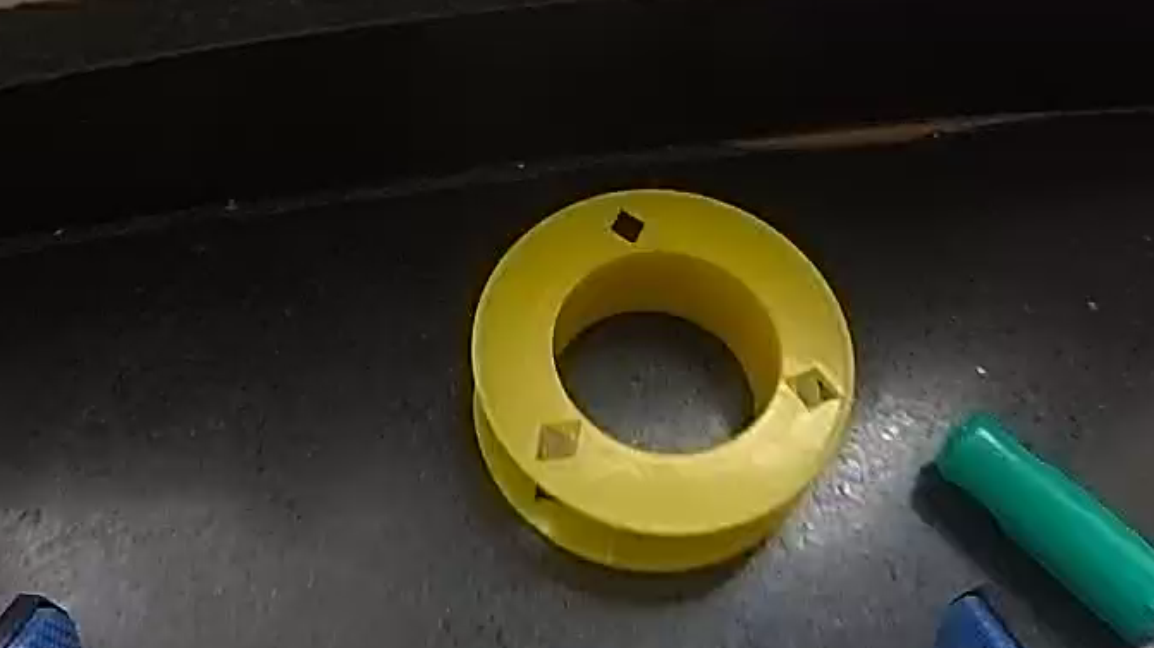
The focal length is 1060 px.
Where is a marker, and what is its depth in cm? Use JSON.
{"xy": [1080, 542], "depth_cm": 14.2}
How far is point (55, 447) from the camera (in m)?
0.164
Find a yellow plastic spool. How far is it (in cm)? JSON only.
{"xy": [680, 255], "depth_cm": 16.1}
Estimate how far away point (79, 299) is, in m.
0.178
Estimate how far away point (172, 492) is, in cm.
16.0
